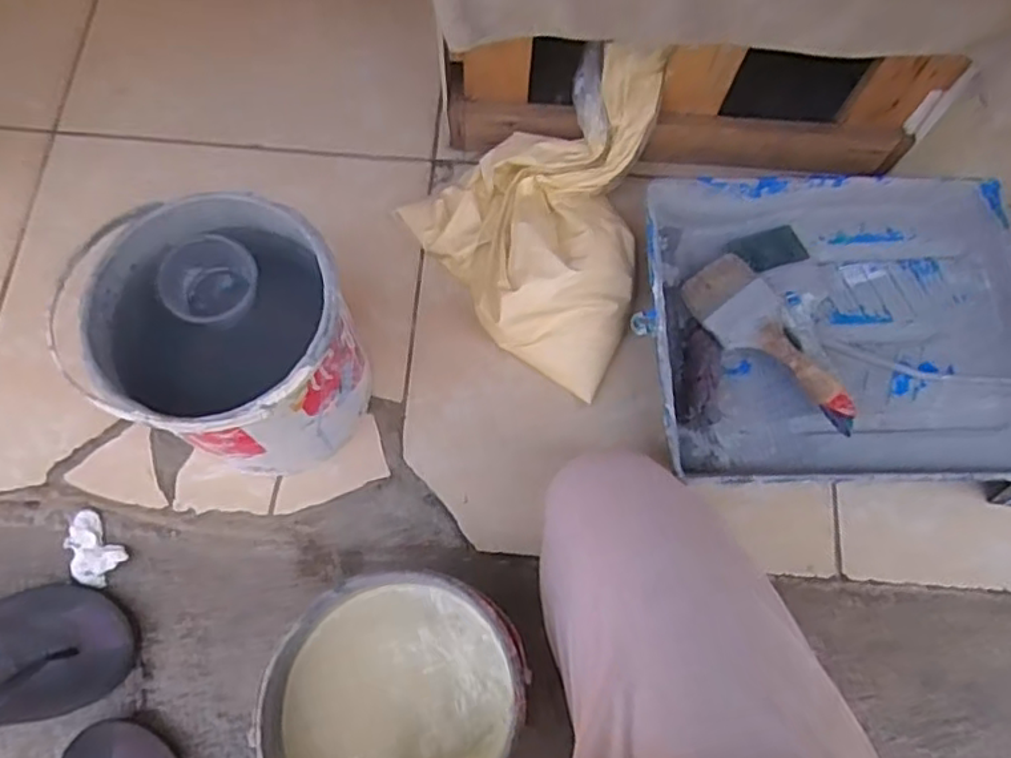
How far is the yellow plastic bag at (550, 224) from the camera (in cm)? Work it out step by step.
Opposite edges: (427, 254), (668, 49)
Physical size ≈ 28.9 cm
Size in pixels = sqrt((668 - 427)^2 + (254 - 49)^2) = 316 px
Focal length ≈ 740 px
Distance = focal length * physical size / size in pixels = 740 * 28.9 / 316 = 67.7 cm
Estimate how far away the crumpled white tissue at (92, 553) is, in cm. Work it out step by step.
Opposite edges: (72, 518), (113, 570)
Physical size ≈ 6.2 cm
Size in pixels = sqrt((113 - 72)^2 + (570 - 518)^2) = 66 px
Distance = focal length * physical size / size in pixels = 740 * 6.2 / 66 = 69.5 cm
